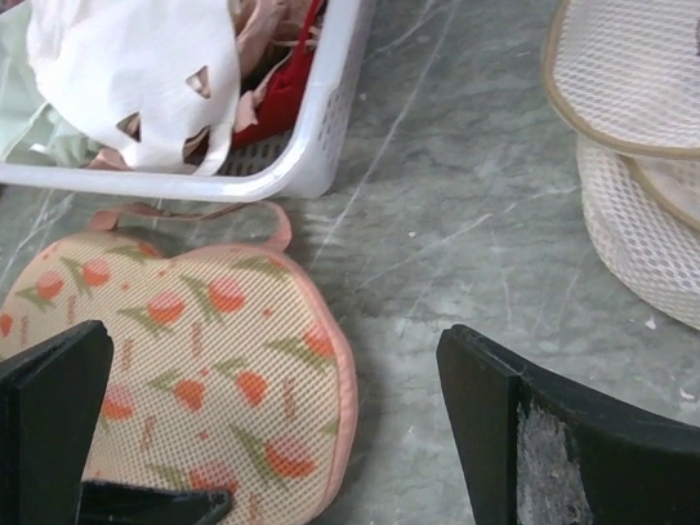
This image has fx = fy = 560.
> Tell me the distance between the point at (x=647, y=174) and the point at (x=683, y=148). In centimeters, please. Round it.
2
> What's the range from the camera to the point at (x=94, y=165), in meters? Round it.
0.35
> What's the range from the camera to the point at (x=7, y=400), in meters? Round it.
0.09
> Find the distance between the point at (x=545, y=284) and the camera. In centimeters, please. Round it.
32
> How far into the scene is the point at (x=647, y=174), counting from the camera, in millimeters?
288
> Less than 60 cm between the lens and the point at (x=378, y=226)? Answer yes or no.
yes
